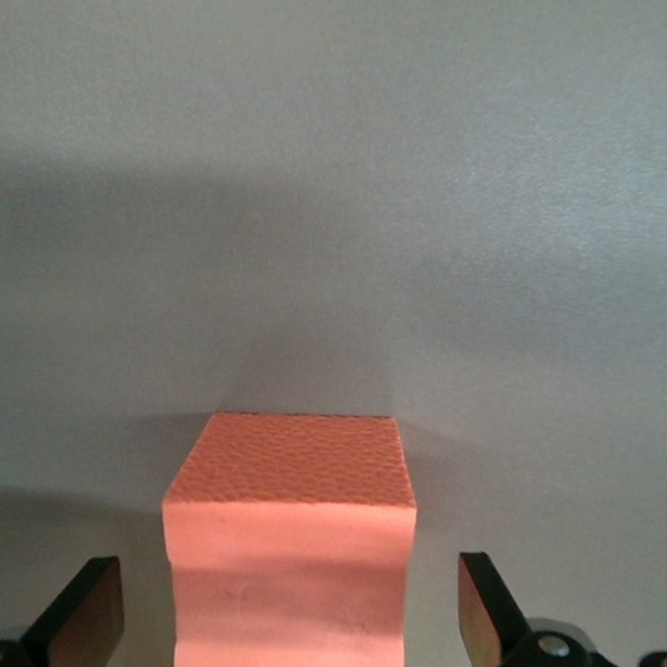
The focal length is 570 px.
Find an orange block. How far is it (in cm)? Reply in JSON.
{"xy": [289, 509], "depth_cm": 12.7}
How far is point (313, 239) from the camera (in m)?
0.176
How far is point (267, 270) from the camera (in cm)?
17.9
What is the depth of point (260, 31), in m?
0.162
